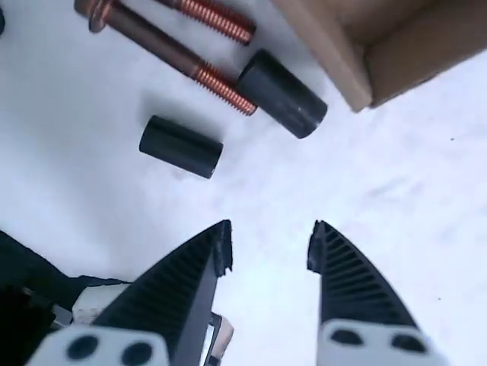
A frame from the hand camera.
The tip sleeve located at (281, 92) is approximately 17 millimeters in width.
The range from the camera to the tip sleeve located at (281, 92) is 127 millimeters.
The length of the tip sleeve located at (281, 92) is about 35 millimeters.
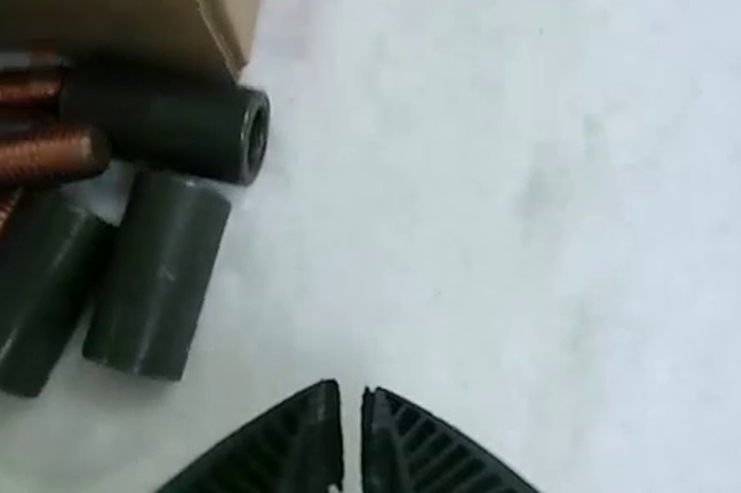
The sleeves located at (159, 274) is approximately 17 millimeters in width.
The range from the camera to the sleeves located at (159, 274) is 128 millimeters.
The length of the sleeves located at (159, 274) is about 35 millimeters.
